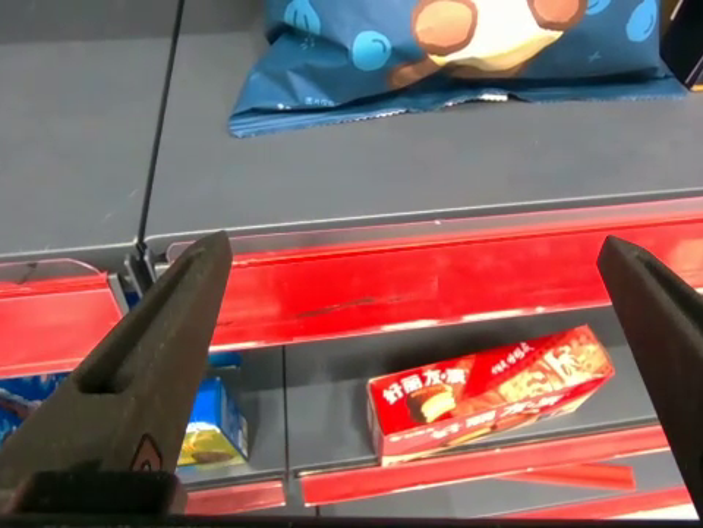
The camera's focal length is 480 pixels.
3D distance between the red box at (497, 386) and the blue bag at (460, 44): 35.1 cm
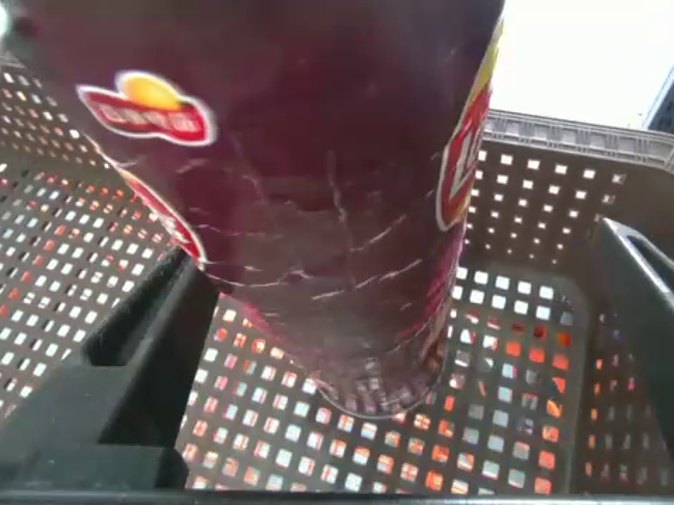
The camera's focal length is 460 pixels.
3D distance between the spot at (662, 281) and the spot at (632, 298): 0.7 cm
